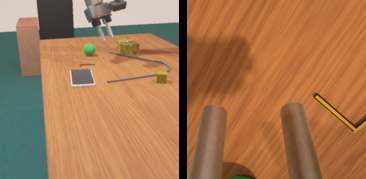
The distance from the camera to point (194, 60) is 19.7 cm.
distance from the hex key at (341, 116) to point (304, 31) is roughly 8.5 cm
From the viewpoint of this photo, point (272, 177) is 23.7 cm away.
